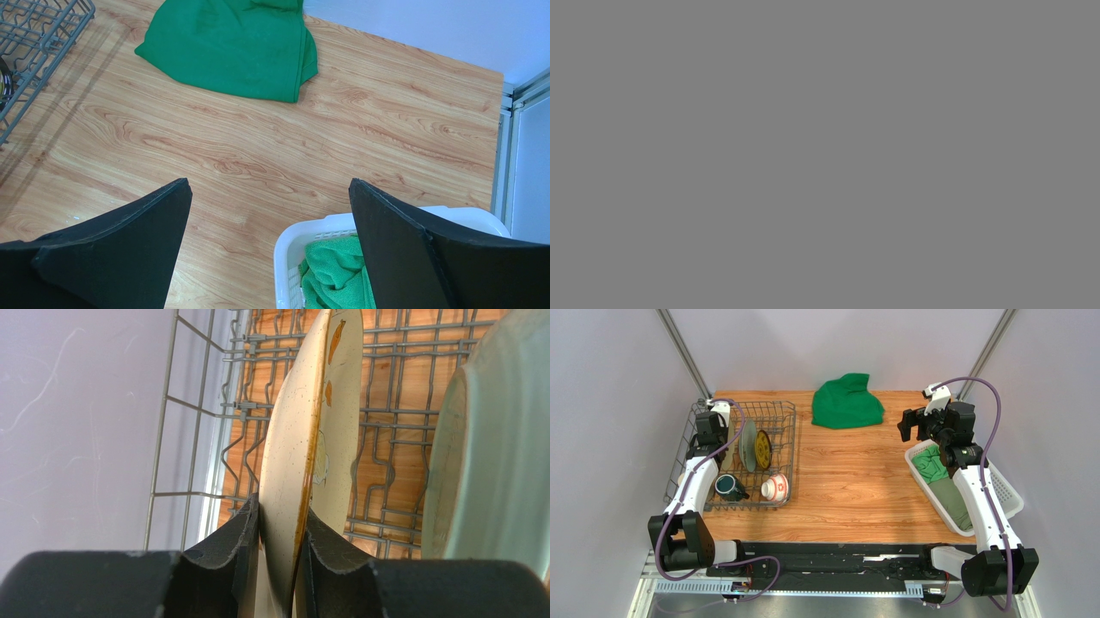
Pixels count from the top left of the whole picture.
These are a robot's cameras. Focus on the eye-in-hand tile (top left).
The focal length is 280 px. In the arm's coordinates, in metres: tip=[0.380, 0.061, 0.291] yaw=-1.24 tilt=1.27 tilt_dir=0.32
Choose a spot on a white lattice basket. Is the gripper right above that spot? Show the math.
White lattice basket: pixel (323, 225)
Going straight down, the gripper lands at: (264, 236)
Gap right in the picture ≈ 0.063 m
Gap up in the picture ≈ 0.002 m
Picture right, in the arm's axes = (cos(yaw), sin(yaw)) = (cos(-1.24), sin(-1.24)) = (0.325, -0.946)
Picture up, in the arm's axes = (-sin(yaw), cos(yaw)) = (0.946, 0.325)
Move = gap right · picture right + gap up · picture up = 0.063 · (0.325, -0.946) + 0.002 · (0.946, 0.325) = (0.022, -0.059) m
Goal = tip + move = (0.380, 0.061) + (0.022, -0.059) = (0.402, 0.002) m
Distance to move = √(0.022² + (-0.059)²) = 0.063 m
Lined up (within 0.02 m)? 0.063 ≥ 0.02, so no
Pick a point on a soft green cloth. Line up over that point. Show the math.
Soft green cloth: pixel (233, 45)
Going straight down, the gripper lands at: (264, 236)
Gap right in the picture ≈ -0.059 m
Gap up in the picture ≈ 0.313 m
Picture right, in the arm's axes = (cos(yaw), sin(yaw)) = (cos(-1.24), sin(-1.24)) = (0.325, -0.946)
Picture up, in the arm's axes = (-sin(yaw), cos(yaw)) = (0.946, 0.325)
Move = gap right · picture right + gap up · picture up = -0.059 · (0.325, -0.946) + 0.313 · (0.946, 0.325) = (0.277, 0.158) m
Goal = tip + move = (0.380, 0.061) + (0.277, 0.158) = (0.657, 0.219) m
Distance to move = √(0.277² + 0.158²) = 0.319 m
Lined up already (within 0.02 m)? 0.319 ≥ 0.02, so no
